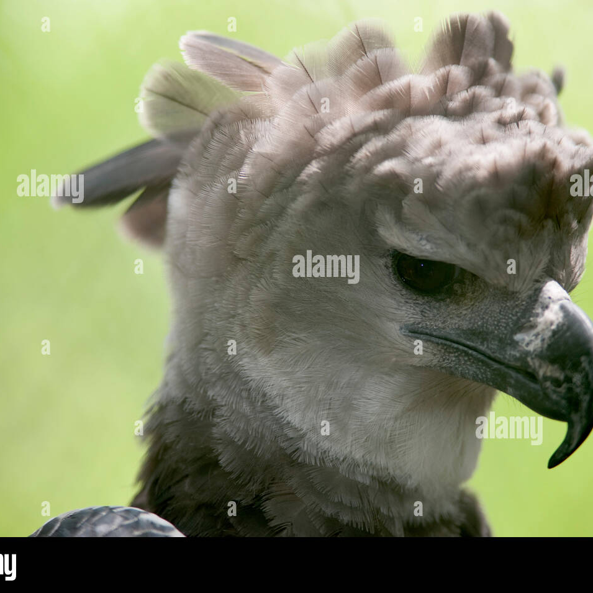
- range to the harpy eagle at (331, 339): 317 mm.
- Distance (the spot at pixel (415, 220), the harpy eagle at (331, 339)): 48 mm.
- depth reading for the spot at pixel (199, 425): 329 mm.
